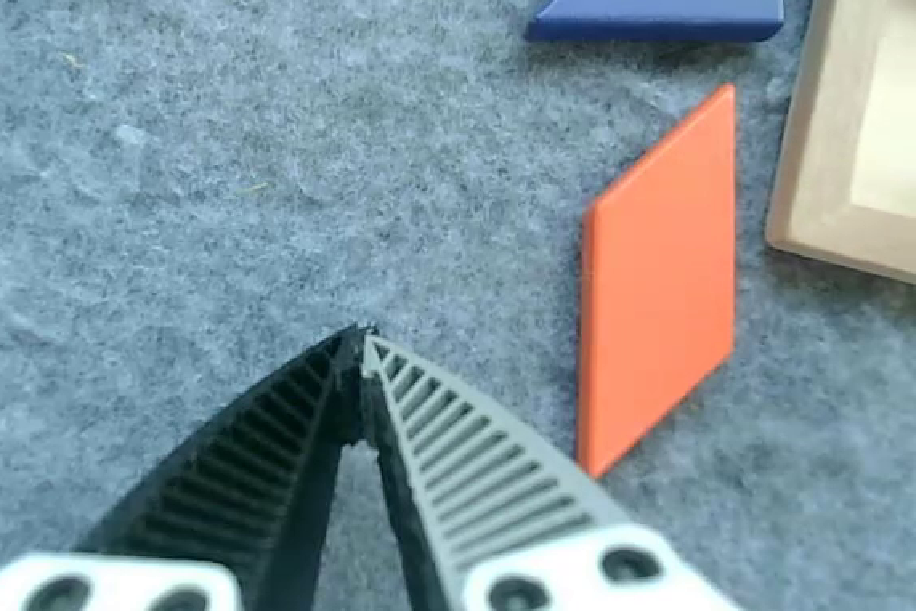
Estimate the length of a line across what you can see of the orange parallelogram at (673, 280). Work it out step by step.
Physical span ≈ 2.6 cm
Opposite edges: (582, 278), (733, 282)
Span in the image = √((733 − 582)² + (282 − 278)²) = 151 px
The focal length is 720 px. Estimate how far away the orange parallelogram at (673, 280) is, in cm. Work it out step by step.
Distance = focal length × physical span ÷ span in the image = 720 × 2.6 ÷ 151 = 12.4 cm
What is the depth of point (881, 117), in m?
0.14
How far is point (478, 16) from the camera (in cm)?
14.0
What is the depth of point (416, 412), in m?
0.11
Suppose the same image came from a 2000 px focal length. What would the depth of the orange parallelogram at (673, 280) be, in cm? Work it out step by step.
Distance = focal length × physical span ÷ span in the image = 2000 × 2.6 ÷ 151 = 34.4 cm
